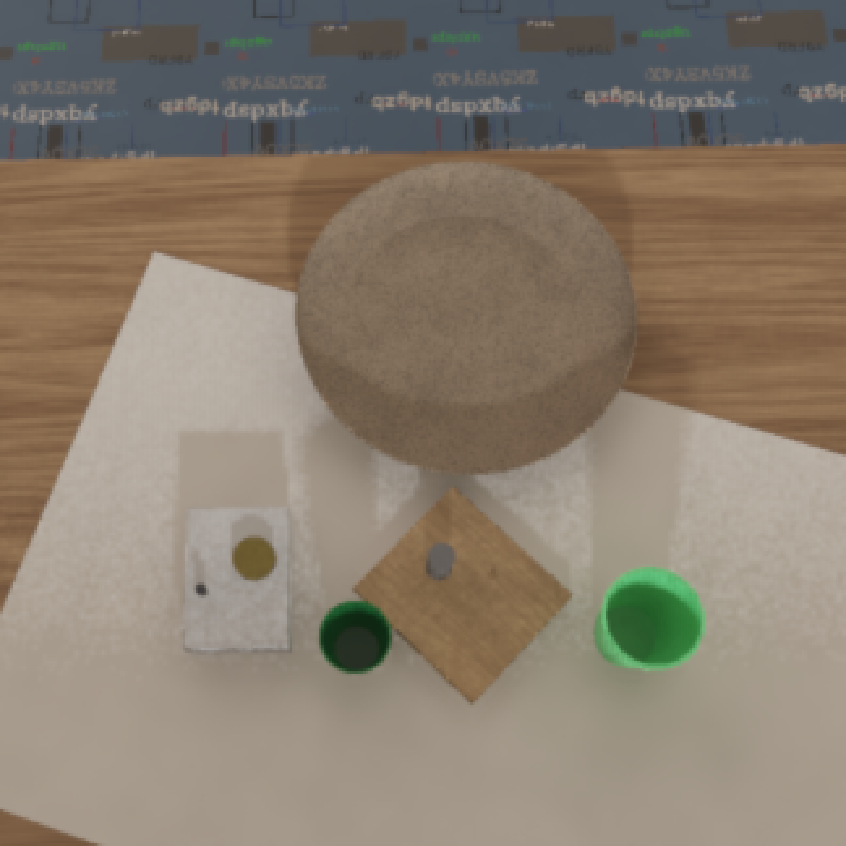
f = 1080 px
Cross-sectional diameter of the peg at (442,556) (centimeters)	2
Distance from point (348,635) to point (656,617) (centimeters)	22
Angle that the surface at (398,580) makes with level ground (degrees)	0
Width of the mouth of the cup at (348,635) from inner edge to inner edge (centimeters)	5
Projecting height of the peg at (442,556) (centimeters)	4
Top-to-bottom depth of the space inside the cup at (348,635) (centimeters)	6
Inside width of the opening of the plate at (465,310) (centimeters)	26
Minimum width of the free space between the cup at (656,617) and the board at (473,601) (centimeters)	2
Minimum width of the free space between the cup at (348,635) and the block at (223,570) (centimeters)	3
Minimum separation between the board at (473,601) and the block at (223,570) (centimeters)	5
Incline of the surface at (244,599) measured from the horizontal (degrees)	0
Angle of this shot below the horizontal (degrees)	71
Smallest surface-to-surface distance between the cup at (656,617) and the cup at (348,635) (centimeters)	14
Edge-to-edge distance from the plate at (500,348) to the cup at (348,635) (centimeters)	12
